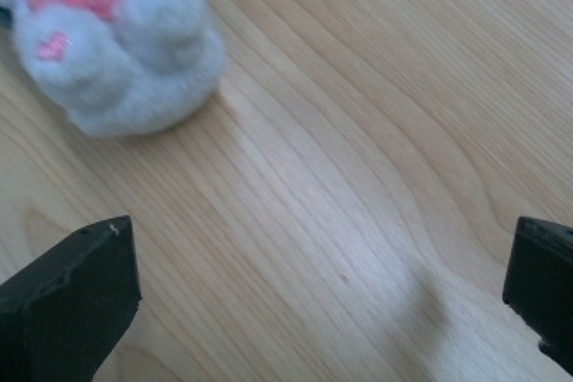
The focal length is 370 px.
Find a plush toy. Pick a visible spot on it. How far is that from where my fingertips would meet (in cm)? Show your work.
Where the fingertips would meet: at (316, 235), depth ≈ 11.2 cm
Plush toy: at (121, 57), depth ≈ 9.9 cm
Ahead = object depth - fingertip depth = 9.9 - 11.2 = -1.3 cm
Right of the fingertips ≈ -5.3 cm
Down from the fingertips ≈ -4.8 cm
Straight-line distance = √(ahead² + right² + down²) = √((-1.3)² + (-5.3)² + (-4.8)²) = 7.3 cm
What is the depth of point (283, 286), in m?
0.121
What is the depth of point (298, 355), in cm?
11.4
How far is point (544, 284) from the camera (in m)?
0.075
